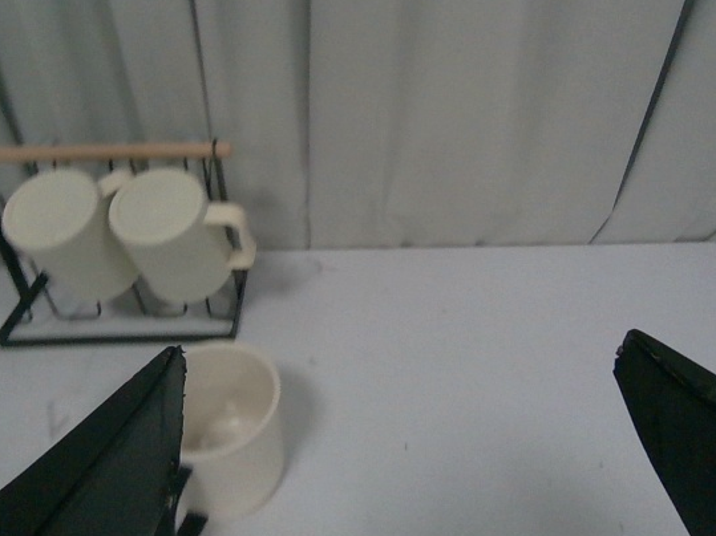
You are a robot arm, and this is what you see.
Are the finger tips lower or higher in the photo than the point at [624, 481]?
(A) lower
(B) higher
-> B
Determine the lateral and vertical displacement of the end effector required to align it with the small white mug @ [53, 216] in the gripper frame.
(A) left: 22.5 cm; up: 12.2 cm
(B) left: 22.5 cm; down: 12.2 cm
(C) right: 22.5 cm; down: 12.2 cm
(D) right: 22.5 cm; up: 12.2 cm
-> B
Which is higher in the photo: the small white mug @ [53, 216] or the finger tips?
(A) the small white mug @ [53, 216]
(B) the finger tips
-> A
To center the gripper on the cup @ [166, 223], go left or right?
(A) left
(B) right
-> A
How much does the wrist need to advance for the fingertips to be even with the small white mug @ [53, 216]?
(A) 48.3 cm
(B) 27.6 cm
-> B
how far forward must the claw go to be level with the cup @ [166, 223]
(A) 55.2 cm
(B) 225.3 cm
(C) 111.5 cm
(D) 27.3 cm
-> D
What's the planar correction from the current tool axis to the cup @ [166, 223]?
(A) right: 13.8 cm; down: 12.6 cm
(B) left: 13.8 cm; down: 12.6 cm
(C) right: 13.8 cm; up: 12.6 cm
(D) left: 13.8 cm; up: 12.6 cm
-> B
